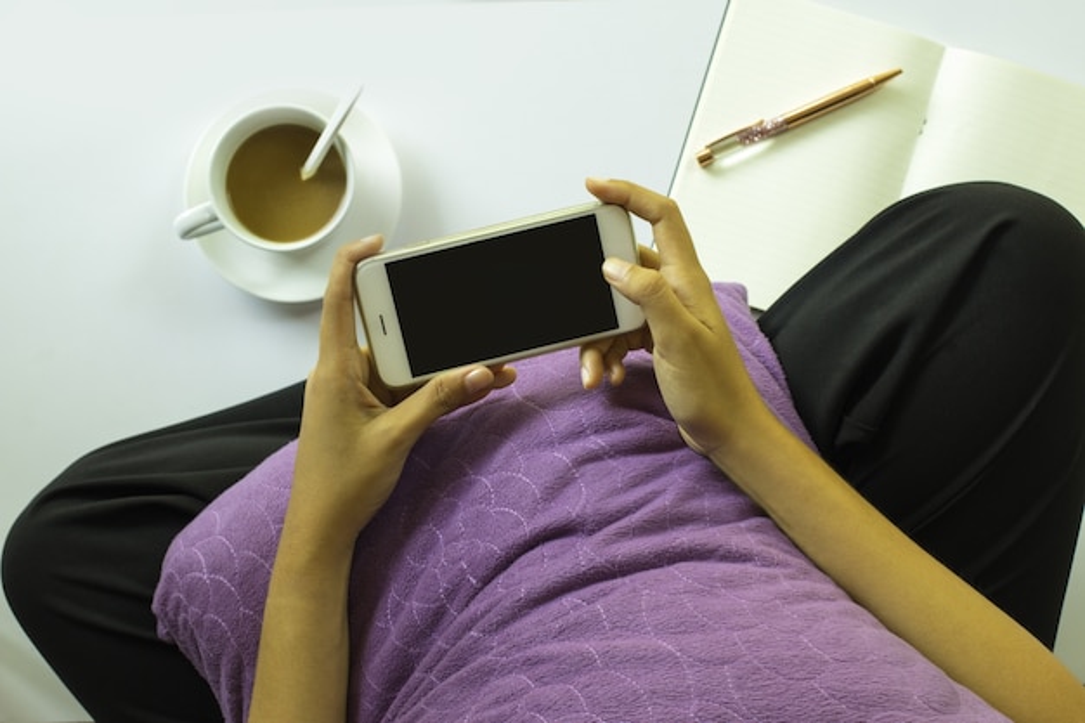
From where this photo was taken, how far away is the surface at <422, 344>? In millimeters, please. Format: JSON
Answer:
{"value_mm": 593}
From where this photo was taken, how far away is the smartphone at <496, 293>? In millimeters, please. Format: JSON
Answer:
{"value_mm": 590}
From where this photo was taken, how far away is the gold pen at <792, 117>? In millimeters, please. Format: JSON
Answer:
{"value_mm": 714}
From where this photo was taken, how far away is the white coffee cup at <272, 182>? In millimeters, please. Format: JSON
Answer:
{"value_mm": 687}
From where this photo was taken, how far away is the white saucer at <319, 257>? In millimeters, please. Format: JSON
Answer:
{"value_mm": 700}
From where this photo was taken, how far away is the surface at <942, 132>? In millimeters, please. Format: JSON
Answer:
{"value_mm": 720}
